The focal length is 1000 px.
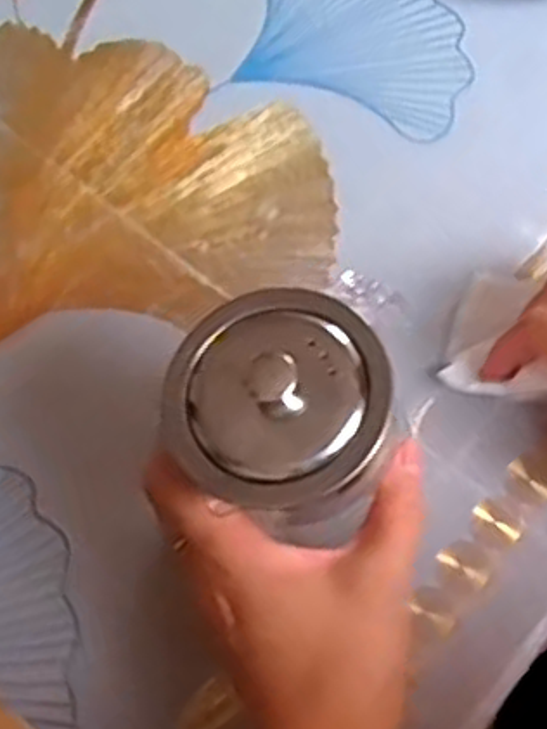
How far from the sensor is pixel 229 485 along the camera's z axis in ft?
1.083

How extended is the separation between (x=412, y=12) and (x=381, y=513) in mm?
292

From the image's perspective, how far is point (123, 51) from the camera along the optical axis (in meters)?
0.535

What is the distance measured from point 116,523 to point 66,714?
7.5 cm

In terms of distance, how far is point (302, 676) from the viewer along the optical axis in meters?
0.330

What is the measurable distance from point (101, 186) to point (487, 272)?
0.196m

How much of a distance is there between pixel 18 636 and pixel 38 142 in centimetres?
24.2

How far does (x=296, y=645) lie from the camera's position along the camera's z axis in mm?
333

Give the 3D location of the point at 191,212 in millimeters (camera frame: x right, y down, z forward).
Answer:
(-40, -74, 487)

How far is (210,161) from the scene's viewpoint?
497 millimetres

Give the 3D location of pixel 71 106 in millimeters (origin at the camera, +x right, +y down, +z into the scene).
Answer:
(-104, -134, 524)

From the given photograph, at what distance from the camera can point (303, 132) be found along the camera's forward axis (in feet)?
1.621

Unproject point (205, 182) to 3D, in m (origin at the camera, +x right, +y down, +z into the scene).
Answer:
(-0.033, -0.090, 0.492)

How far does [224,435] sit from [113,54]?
0.929 ft

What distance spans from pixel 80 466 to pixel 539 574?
7.85 inches

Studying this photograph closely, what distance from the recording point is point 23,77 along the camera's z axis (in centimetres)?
53.5

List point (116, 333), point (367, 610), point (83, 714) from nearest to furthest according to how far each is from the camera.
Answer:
point (367, 610), point (83, 714), point (116, 333)

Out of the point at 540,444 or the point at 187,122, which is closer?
the point at 540,444

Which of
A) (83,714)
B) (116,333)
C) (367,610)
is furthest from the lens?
(116,333)

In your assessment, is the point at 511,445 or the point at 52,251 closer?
the point at 511,445

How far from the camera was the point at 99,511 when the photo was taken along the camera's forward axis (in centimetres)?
43.7

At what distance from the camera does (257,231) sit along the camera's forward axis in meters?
0.478
